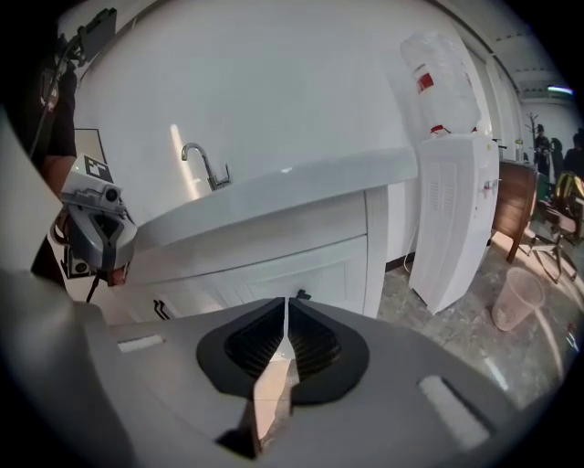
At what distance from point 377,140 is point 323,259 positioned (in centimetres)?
72.2

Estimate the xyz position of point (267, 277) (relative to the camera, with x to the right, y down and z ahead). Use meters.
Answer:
(-0.042, 0.089, 0.255)

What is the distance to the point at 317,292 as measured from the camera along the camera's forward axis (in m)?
0.284

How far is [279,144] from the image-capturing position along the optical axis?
0.574 metres

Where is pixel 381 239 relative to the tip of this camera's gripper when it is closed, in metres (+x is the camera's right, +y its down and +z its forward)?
(0.182, -0.036, 0.127)

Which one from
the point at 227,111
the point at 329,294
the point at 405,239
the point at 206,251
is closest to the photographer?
the point at 206,251

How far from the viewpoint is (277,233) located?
21.6 centimetres

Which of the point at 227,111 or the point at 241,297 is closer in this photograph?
the point at 241,297

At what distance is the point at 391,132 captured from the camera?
0.544 meters

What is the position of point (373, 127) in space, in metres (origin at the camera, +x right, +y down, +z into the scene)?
(0.427, -0.527, 0.541)

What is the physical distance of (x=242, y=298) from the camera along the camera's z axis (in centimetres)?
27.5

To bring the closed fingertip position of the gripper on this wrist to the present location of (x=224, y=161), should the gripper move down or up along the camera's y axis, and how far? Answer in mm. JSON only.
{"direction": "up", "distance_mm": 389}

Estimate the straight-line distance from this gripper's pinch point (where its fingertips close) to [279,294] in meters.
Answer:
0.191

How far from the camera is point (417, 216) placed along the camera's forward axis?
0.737 m

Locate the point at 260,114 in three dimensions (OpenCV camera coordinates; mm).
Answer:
(-135, -534, 517)

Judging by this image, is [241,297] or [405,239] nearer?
[241,297]

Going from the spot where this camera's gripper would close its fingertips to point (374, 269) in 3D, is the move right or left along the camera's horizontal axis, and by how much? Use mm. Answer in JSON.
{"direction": "right", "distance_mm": 190}

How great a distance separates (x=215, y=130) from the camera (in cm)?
52.8

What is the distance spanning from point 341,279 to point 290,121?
2.189 ft

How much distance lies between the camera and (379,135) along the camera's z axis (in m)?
0.555

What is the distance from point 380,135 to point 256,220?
78.7 cm

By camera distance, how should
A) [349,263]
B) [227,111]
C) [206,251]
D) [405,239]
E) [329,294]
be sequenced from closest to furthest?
[206,251] < [349,263] < [329,294] < [227,111] < [405,239]

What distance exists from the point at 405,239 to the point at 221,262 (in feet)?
3.602

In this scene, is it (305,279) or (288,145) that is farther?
(288,145)

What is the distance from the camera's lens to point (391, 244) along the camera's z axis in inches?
31.63

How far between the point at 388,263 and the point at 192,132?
1.462 meters

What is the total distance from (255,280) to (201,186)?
24.76 inches
